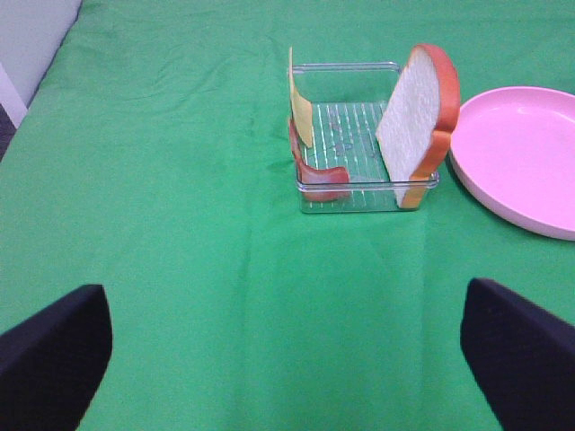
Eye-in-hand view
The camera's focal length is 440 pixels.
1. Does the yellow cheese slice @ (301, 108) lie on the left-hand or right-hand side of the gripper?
Right.
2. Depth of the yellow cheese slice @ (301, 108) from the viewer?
51.0 cm.
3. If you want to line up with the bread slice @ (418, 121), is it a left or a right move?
Right.
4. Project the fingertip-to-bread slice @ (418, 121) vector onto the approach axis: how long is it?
29.9 cm.
